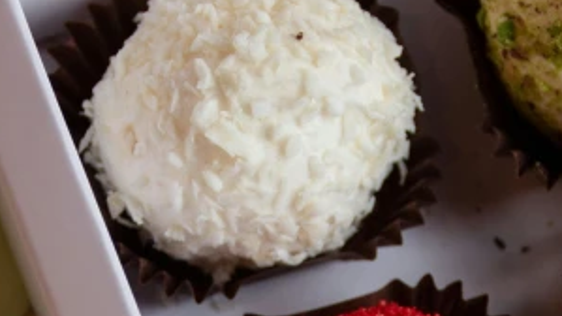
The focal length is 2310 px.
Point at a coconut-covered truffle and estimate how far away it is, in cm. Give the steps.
Position in the image: (250, 117)
Edges: (104, 185), (397, 49)
Span in pixels = √((397 - 104)² + (185 - 49)²) = 323 px
Actual span ≈ 3.5 cm
Distance = focal length × actual span / span in pixels = 2310 × 3.5 / 323 = 25.0 cm
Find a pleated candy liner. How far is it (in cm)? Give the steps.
Position in the image: (136, 239)
Edges: (46, 47), (421, 217)
Span in pixels = √((421 - 46)² + (217 - 47)²) = 412 px
Actual span ≈ 4.7 cm
Distance = focal length × actual span / span in pixels = 2310 × 4.7 / 412 = 26.4 cm
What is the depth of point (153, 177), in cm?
25.0
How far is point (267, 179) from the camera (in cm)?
24.7
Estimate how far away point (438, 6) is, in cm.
27.6
